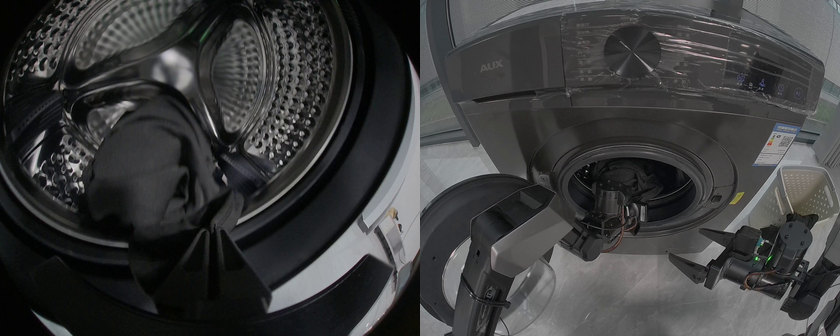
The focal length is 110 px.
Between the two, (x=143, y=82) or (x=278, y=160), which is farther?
(x=278, y=160)

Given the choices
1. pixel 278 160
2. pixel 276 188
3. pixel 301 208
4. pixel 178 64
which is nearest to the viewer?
pixel 301 208

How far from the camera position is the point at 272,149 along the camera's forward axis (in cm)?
25.8

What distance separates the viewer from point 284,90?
0.711 feet

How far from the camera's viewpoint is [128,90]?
0.16m

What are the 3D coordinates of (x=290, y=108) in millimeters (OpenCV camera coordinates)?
(191, -141, 215)

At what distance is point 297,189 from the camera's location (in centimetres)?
10.4

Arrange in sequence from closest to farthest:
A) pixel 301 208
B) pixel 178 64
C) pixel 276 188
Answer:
1. pixel 301 208
2. pixel 276 188
3. pixel 178 64

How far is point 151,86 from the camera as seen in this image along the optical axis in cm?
17.3

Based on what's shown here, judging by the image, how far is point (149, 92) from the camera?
0.18m

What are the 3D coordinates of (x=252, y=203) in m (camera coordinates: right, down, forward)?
(0.046, 0.038, 0.116)

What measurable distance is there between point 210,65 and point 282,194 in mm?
246

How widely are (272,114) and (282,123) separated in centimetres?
4.1

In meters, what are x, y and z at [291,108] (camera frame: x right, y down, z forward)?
(0.192, -0.138, 0.213)

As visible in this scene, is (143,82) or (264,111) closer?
(143,82)

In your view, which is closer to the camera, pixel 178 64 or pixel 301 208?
pixel 301 208

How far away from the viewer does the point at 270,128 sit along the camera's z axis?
26.2 cm

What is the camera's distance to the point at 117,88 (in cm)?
15.2

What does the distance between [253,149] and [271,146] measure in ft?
0.17

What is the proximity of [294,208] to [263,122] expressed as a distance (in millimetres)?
251

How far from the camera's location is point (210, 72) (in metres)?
0.18

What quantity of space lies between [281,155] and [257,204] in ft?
0.60

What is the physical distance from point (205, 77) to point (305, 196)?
252mm
